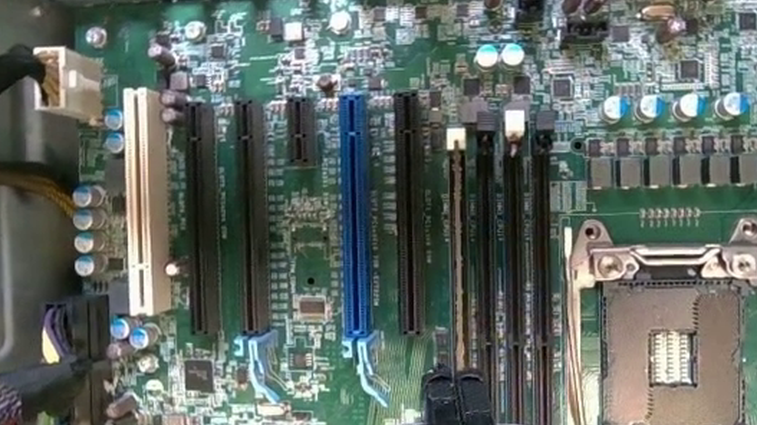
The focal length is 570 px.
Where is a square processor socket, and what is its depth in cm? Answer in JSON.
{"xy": [672, 332], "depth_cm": 20.5}
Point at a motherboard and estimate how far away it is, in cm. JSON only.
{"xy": [346, 191], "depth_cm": 20.8}
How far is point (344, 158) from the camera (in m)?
0.21
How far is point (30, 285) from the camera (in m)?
0.21
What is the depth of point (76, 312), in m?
0.21
